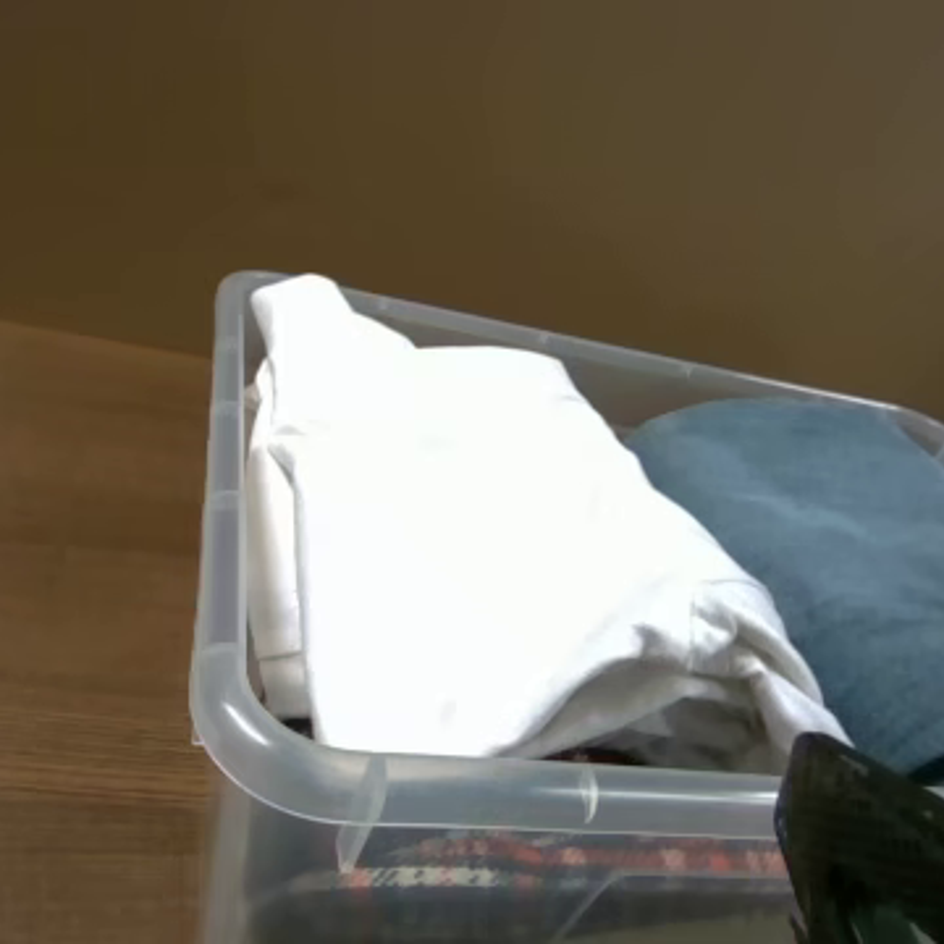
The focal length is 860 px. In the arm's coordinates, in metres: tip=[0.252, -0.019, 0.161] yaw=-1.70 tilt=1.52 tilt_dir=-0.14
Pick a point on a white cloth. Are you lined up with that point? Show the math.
White cloth: pixel (510, 612)
Where the gripper would land, going straight down: below the picture
Gap right in the picture ≈ 0.050 m
Gap up in the picture ≈ 0.110 m
Picture right, in the arm's axes = (cos(yaw), sin(yaw)) = (cos(-1.70), sin(-1.70)) = (-0.129, -0.992)
Picture up, in the arm's axes = (-sin(yaw), cos(yaw)) = (0.992, -0.129)
Move = gap right × picture right + gap up × picture up = 0.050 × (-0.129, -0.992) + 0.110 × (0.992, -0.129) = (0.103, -0.064) m
Target = tip + move = (0.252, -0.019) + (0.103, -0.064) = (0.355, -0.083) m
Distance to move = √(0.103² + (-0.064)²) = 0.121 m
Lined up (within 0.02 m)? 0.121 ≥ 0.02, so no
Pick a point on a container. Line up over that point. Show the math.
Container: pixel (376, 848)
Where the gripper would land, going straight down: below the picture
Gap right in the picture ≈ 0.019 m
Gap up in the picture ≈ 0.045 m
Picture right, in the arm's axes = (cos(yaw), sin(yaw)) = (cos(-1.70), sin(-1.70)) = (-0.129, -0.992)
Picture up, in the arm's axes = (-sin(yaw), cos(yaw)) = (0.992, -0.129)
Move = gap right × picture right + gap up × picture up = 0.019 × (-0.129, -0.992) + 0.045 × (0.992, -0.129) = (0.042, -0.025) m
Target = tip + move = (0.252, -0.019) + (0.042, -0.025) = (0.294, -0.044) m
Distance to move = √(0.042² + (-0.025)²) = 0.049 m
Lined up before moving (within 0.02 m)? 0.049 ≥ 0.02, so no
